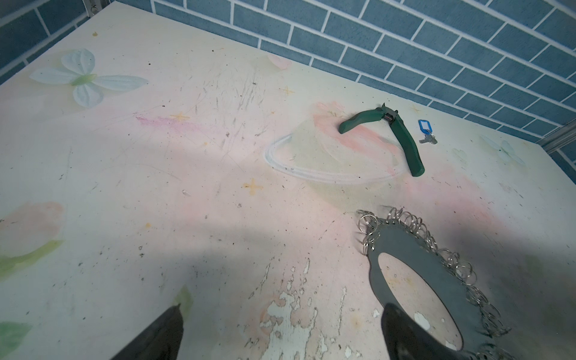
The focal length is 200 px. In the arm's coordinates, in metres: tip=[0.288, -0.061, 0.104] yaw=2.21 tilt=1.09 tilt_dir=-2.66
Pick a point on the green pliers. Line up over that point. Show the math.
Green pliers: at (385, 113)
Going straight down, the gripper lands at: (245, 328)
Gap right in the picture ≈ 0.242 m
Gap up in the picture ≈ 0.339 m
Picture right, in the arm's axes = (cos(yaw), sin(yaw)) = (cos(2.21), sin(2.21)) = (-0.597, 0.803)
Picture up, in the arm's axes = (-sin(yaw), cos(yaw)) = (-0.803, -0.597)
Move = gap right * picture right + gap up * picture up = 0.242 * (-0.597, 0.803) + 0.339 * (-0.803, -0.597) = (-0.417, -0.008) m
Goal = tip + move = (0.288, -0.061) + (-0.417, -0.008) = (-0.129, -0.069) m
Distance to move = sqrt((-0.417)^2 + (-0.008)^2) = 0.417 m
Lined up to begin with (within 0.02 m)? 0.417 >= 0.02, so no
